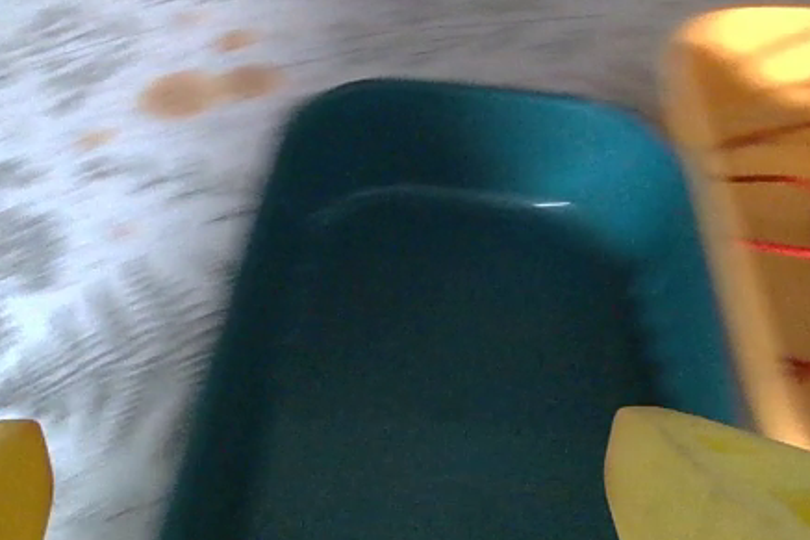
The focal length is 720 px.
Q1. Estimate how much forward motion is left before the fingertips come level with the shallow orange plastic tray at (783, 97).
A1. about 27.9 centimeters

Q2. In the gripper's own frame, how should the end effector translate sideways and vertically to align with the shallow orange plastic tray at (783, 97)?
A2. right: 23.6 centimeters and down: 4.6 centimeters

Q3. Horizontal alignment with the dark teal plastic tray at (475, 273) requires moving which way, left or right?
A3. right

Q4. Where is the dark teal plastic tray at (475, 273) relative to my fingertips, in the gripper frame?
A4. right: 6.9 centimeters, down: 10.1 centimeters and forward: 20.1 centimeters

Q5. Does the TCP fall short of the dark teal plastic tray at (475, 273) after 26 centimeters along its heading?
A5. no

